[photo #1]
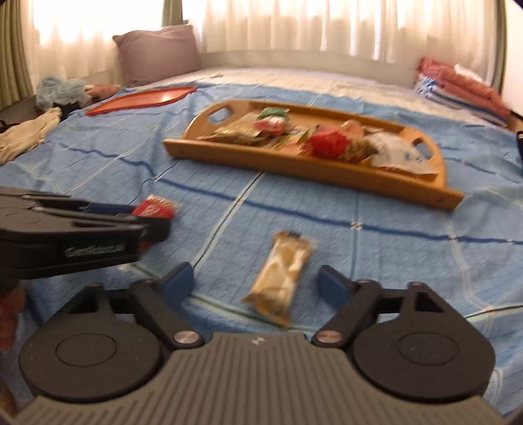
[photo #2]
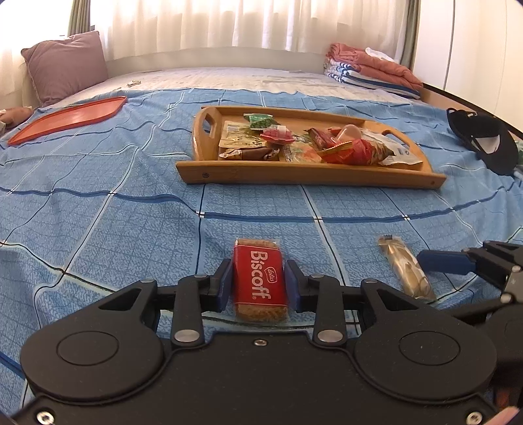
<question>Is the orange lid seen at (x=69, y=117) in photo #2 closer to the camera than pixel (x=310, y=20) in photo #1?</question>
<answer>yes</answer>
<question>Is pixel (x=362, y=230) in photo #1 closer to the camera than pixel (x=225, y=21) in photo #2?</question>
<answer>yes</answer>
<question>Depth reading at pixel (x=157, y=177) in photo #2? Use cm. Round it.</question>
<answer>25 centimetres</answer>
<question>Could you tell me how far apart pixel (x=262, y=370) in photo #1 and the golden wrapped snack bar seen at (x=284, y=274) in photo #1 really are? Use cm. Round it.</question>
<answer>10 centimetres</answer>
